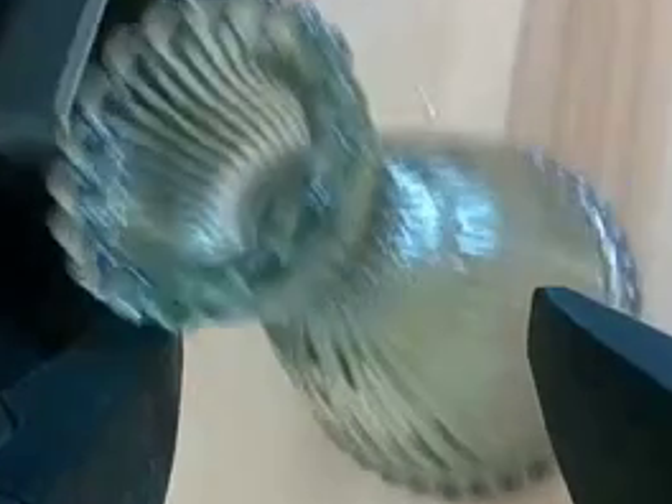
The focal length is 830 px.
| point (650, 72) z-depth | 16 centimetres |
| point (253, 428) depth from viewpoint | 18 centimetres |
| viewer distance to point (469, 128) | 17 centimetres |
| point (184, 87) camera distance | 10 centimetres |
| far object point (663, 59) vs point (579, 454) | point (663, 59) |
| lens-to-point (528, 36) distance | 17 centimetres |
